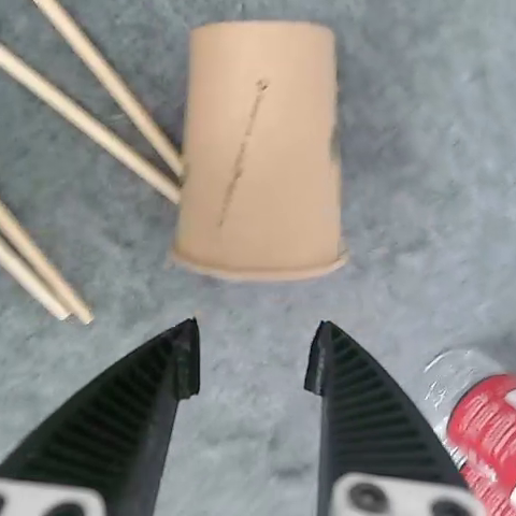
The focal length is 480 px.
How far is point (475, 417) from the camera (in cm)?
30.9
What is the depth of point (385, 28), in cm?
22.8
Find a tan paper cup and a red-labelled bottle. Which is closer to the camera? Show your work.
Tan paper cup: pixel (259, 151), depth ≈ 16.8 cm
Red-labelled bottle: pixel (496, 431), depth ≈ 29.4 cm
Comparison: 16.8 < 29.4
Closer: tan paper cup
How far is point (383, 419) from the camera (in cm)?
9.5
